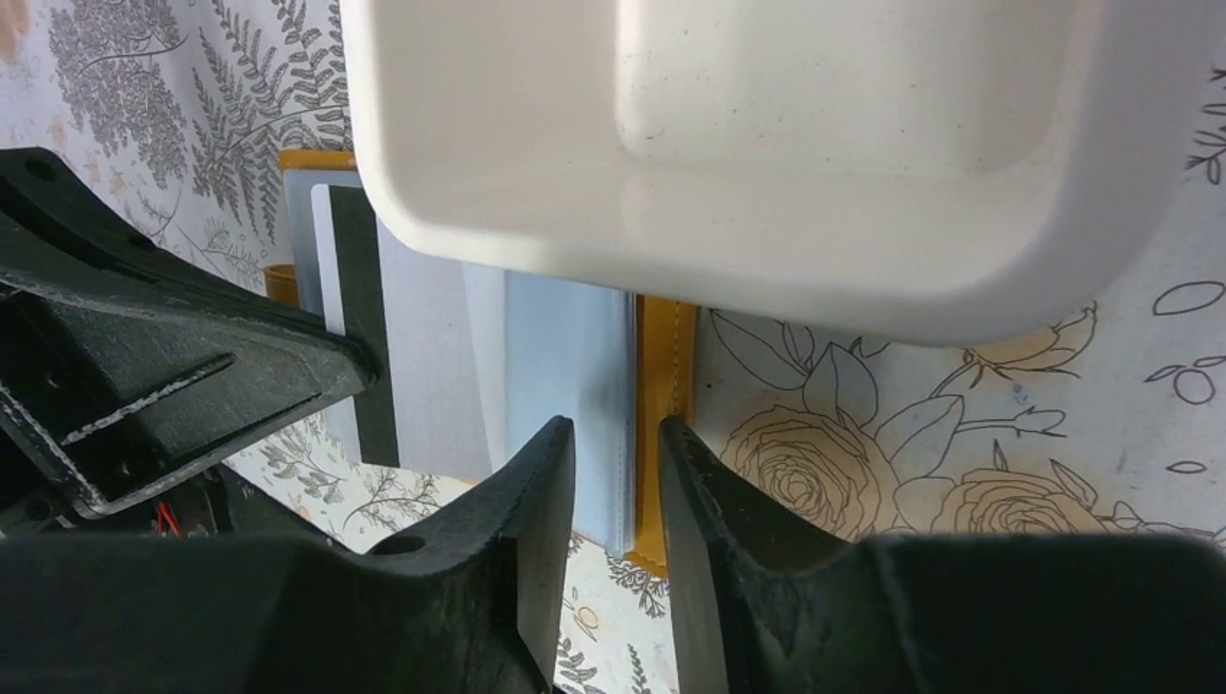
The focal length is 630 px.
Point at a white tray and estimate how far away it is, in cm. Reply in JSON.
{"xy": [882, 166], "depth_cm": 10.8}
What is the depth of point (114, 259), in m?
0.176
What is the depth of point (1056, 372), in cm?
10.5
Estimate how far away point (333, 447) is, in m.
0.262
